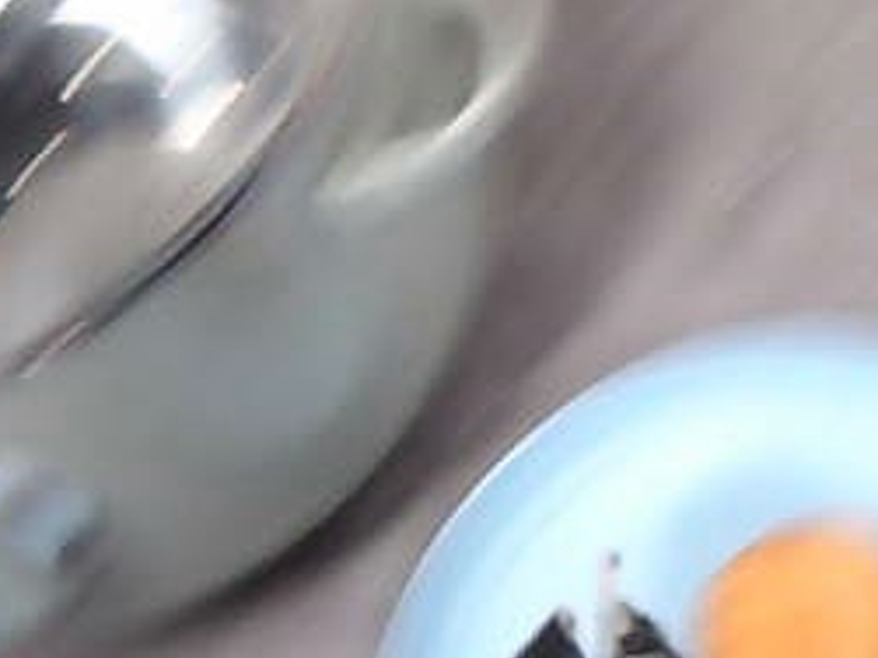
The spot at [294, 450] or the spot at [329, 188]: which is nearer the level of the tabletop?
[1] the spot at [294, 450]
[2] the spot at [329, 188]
[1] the spot at [294, 450]
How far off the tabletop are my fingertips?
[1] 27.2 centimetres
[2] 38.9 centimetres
[1] 27.2 centimetres
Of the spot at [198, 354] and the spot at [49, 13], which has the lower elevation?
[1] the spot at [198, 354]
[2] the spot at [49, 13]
[2] the spot at [49, 13]
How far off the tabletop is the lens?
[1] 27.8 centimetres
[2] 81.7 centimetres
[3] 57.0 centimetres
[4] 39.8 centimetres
[4] 39.8 centimetres
